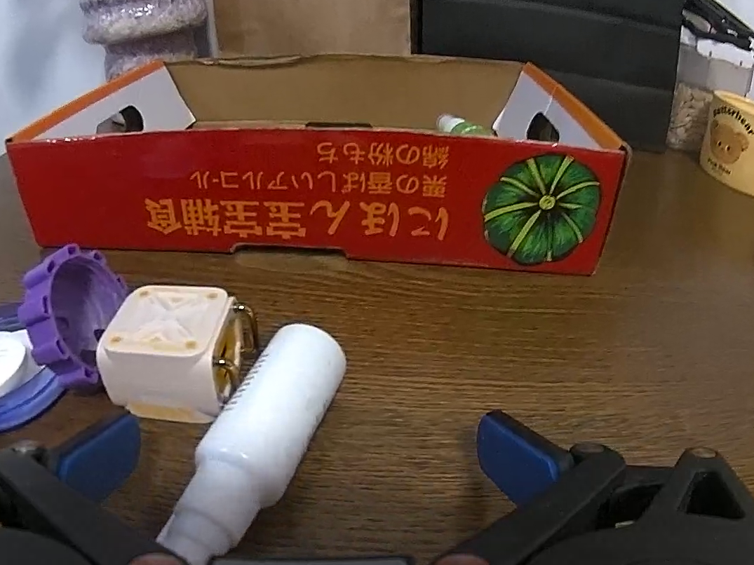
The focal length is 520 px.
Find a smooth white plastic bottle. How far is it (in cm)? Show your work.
Location: (271, 413)
Endpoints: (211, 423), (293, 475)
Size in pixels = √((293 - 211)² + (475 - 423)²) = 97 px
Actual size ≈ 2.8 cm
Distance = focal length · actual size / size in pixels = 520 · 2.8 / 97 = 15.0 cm
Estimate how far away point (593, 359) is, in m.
0.198
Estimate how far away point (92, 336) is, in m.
0.189
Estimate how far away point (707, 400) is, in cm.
17.0
